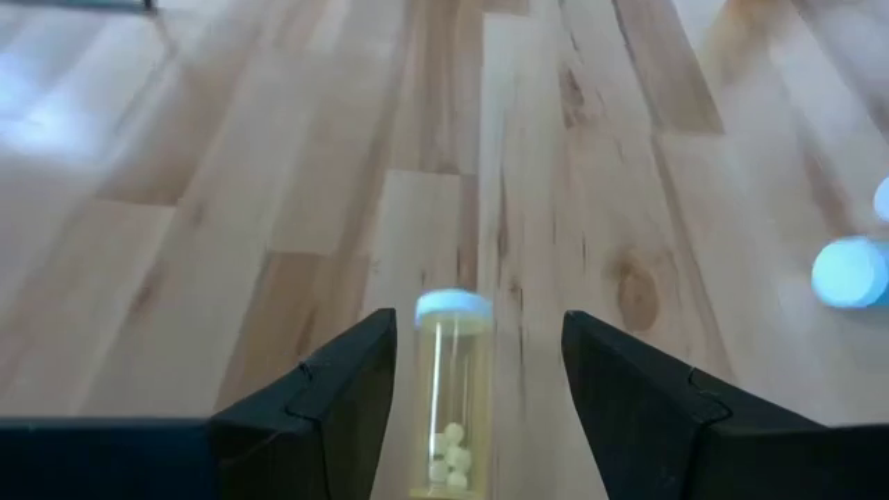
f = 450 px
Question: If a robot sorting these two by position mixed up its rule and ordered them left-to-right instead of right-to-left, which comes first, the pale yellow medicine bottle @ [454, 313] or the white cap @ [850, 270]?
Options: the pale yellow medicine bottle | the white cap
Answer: the pale yellow medicine bottle

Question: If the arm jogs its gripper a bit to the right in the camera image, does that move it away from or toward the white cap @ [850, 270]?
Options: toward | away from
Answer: toward

